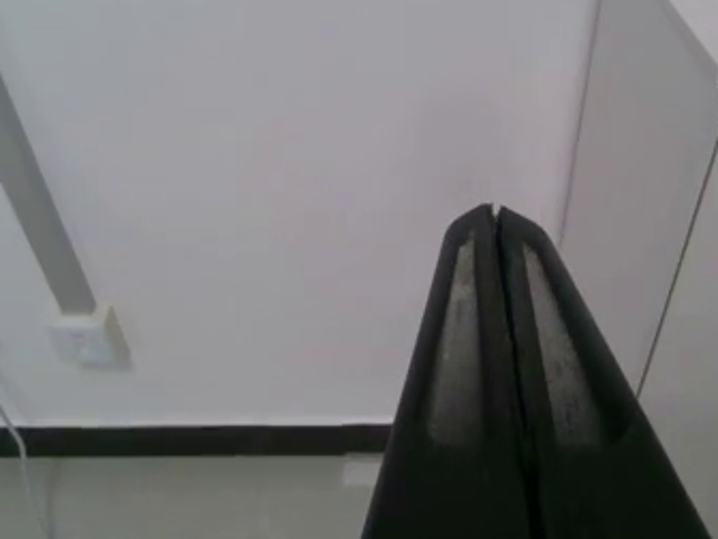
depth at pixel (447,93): 700 millimetres.
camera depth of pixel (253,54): 690 millimetres.
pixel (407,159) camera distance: 758 millimetres.
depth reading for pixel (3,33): 695 millimetres.
